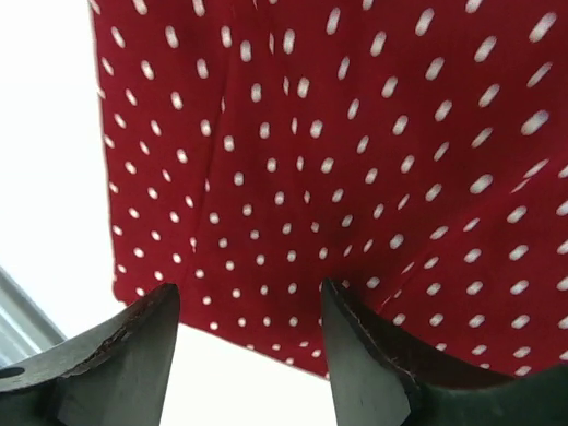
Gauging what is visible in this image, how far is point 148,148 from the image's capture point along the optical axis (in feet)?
0.50

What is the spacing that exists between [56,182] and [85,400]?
0.476 feet

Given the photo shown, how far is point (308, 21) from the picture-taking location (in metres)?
0.11

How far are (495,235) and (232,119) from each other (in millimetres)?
86

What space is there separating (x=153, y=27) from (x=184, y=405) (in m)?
0.20

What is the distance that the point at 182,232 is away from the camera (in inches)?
6.51

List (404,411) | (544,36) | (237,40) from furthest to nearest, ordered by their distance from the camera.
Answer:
(237,40) > (544,36) > (404,411)

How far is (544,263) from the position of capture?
12.5cm

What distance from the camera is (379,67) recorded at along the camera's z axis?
11.5 centimetres

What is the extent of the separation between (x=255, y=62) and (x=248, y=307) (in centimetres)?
9.3

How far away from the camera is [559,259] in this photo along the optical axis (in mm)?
123

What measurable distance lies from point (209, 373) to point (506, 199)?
0.16m

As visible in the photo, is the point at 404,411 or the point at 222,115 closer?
the point at 404,411

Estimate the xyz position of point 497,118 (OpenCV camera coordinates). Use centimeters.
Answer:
(5.4, -2.4, 11.2)

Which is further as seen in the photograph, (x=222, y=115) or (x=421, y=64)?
(x=222, y=115)

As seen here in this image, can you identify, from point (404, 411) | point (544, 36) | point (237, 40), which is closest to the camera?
point (404, 411)

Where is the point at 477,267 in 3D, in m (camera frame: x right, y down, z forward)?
(0.059, 0.017, 0.133)

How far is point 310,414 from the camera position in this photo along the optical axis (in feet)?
0.67

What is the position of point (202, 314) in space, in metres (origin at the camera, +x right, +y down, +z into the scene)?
(-0.035, 0.043, 0.180)

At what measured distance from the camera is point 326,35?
0.12m

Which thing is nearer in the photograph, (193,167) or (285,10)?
(285,10)

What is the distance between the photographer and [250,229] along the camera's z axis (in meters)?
0.15

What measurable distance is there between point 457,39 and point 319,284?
0.289ft
